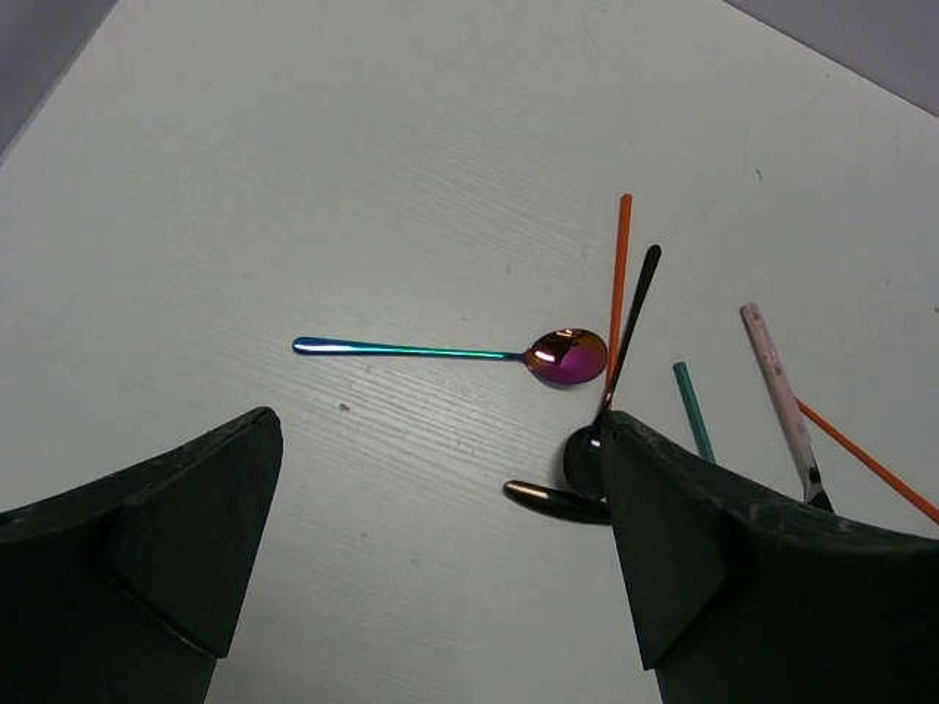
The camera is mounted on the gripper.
Prompt: I need to line up with the teal chopstick. How far sideways?
Response: 17.1 cm to the right

Prompt: Would the gripper still be short of the teal chopstick after advancing 11 cm in the direction it points? Answer yes or no.
Response: yes

